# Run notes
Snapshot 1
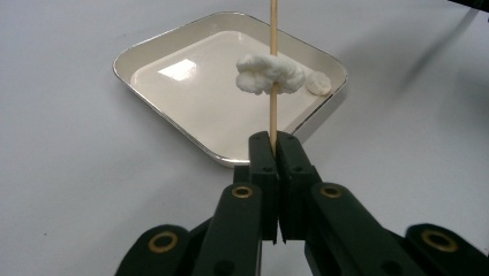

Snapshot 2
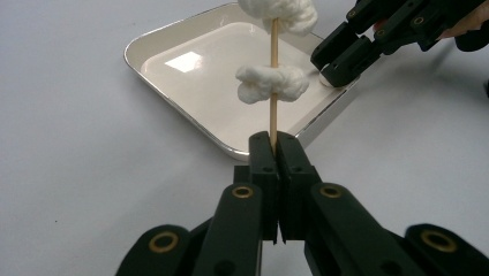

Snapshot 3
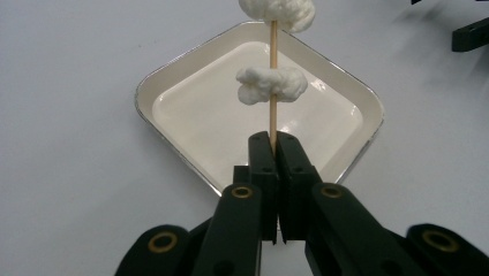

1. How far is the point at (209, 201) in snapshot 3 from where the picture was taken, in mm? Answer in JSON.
{"value_mm": 162}
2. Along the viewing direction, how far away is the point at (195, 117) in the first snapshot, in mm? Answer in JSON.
{"value_mm": 187}
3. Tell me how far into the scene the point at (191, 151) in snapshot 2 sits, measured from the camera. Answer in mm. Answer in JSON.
{"value_mm": 162}
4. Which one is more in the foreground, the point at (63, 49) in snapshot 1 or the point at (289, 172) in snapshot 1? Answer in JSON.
{"value": "point at (289, 172) in snapshot 1"}
